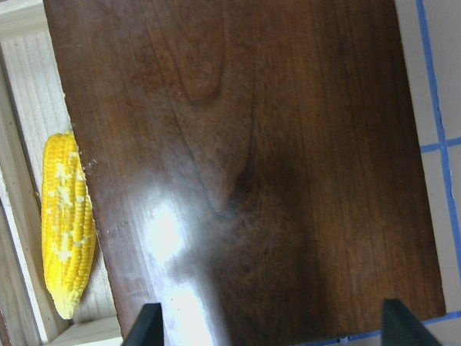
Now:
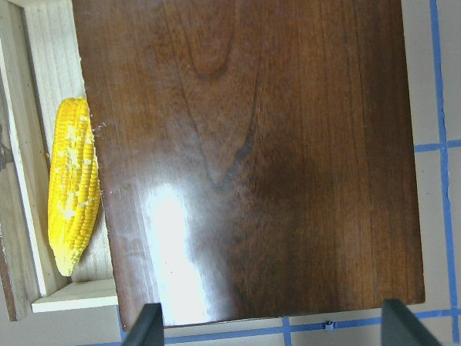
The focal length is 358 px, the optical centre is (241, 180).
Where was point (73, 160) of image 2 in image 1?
[65, 198]
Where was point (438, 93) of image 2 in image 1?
[432, 93]
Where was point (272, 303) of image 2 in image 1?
[288, 333]
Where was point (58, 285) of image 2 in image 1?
[59, 329]
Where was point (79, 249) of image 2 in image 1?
[78, 290]
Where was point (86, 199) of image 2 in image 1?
[81, 238]
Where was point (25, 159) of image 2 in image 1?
[14, 201]
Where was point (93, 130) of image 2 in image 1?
[84, 168]
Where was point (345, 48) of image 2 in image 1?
[341, 61]
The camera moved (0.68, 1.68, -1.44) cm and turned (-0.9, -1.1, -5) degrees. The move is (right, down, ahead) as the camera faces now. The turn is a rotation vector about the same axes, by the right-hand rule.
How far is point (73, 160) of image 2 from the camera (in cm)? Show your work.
In image 1: (65, 198)
Lens distortion: small
Corrected for the turn = (65, 198) rotated by (0.9, 1.1, 5) degrees = (73, 177)
Disparity in y = 177 − 160 = 17 px
Pixels from centre = 177 − 180 = -3 px
Depth = (focal length × move down − pixels from centre × move ahead) / disparity = (358 × 1.68 − (-3) × (-1.44)) / 17 = (601.44 − 4.32) / 17 = 597.12 / 17 = 35.1 cm
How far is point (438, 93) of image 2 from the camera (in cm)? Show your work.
In image 1: (432, 93)
Lens distortion: small
Corrected for the turn = (432, 93) rotated by (0.9, 1.1, 5) degrees = (449, 104)
Disparity in x = 449 − 438 = 11 px
Pixels from centre = 449 − 241 = 208 px
Depth = (focal length × move right − pixels from centre × move ahead) / disparity = (358 × 0.68 − 208 × (-1.44)) / 11 = (243.44 − (-299.52)) / 11 = 542.96 / 11 = 49.4 cm
